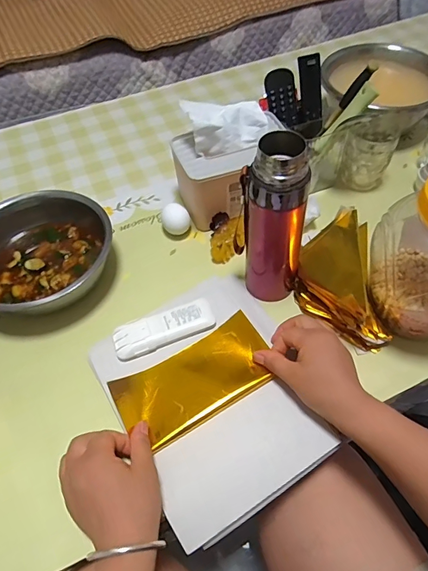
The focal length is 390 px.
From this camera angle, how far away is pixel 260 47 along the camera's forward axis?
1331 millimetres

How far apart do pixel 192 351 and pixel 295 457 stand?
0.167 meters

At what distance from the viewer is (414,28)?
938 millimetres

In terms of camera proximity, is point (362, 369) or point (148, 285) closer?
point (362, 369)

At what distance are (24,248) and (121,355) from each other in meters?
0.249

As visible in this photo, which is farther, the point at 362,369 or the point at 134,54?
the point at 134,54

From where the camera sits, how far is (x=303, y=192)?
399mm

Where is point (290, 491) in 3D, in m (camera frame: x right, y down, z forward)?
(0.090, 0.243, 0.445)

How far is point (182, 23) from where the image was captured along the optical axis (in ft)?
4.062

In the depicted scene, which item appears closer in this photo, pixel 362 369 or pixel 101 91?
pixel 362 369

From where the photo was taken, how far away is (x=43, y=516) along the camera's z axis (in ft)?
1.397

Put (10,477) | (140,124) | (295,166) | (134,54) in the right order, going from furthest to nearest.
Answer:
(134,54) → (140,124) → (10,477) → (295,166)

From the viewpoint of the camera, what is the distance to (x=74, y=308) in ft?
1.795

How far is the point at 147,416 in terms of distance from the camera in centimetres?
41.9

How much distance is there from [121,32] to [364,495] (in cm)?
132.4

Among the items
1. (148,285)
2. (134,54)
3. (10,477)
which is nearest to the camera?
(10,477)

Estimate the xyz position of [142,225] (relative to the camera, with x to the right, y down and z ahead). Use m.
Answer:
(-0.113, -0.095, 0.626)

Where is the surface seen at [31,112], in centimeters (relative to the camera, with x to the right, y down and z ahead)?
(-52.6, -49.8, 117.3)

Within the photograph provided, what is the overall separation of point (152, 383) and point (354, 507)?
10.62 inches

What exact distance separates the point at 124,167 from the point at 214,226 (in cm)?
25.1

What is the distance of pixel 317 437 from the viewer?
405mm

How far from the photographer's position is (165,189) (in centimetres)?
67.1

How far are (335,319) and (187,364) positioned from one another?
0.194 meters
